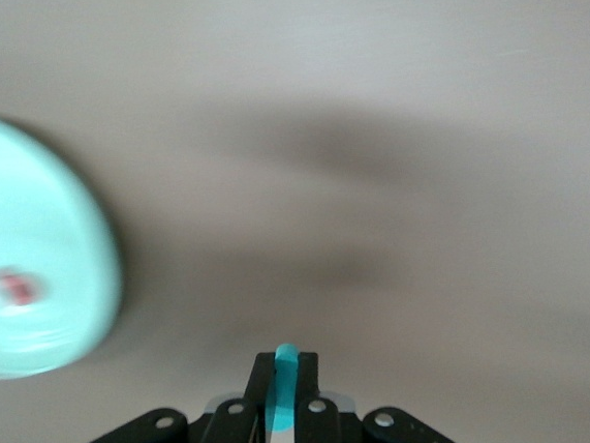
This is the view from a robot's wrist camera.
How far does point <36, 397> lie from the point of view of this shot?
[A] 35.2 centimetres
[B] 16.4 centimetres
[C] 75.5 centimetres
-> A
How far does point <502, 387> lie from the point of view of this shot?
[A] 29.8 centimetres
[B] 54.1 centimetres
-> A
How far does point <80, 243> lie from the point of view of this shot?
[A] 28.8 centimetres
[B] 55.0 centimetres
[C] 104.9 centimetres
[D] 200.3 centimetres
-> A
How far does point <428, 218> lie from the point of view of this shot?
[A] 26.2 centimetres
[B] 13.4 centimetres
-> A
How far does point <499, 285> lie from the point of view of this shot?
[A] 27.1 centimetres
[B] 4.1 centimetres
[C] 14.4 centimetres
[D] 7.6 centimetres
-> A
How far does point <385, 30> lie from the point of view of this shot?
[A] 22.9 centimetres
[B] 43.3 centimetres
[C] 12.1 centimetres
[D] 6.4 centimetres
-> A
